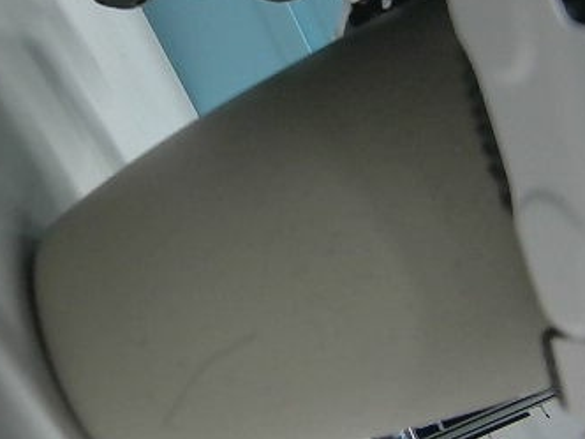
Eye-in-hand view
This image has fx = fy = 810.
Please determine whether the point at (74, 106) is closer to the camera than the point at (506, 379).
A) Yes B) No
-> B) No
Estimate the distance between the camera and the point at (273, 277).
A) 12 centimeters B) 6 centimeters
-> A) 12 centimeters
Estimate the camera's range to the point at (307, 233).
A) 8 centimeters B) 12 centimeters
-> B) 12 centimeters
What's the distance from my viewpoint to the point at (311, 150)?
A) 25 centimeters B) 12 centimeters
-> B) 12 centimeters
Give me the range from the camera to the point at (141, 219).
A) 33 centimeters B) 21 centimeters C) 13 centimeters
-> C) 13 centimeters
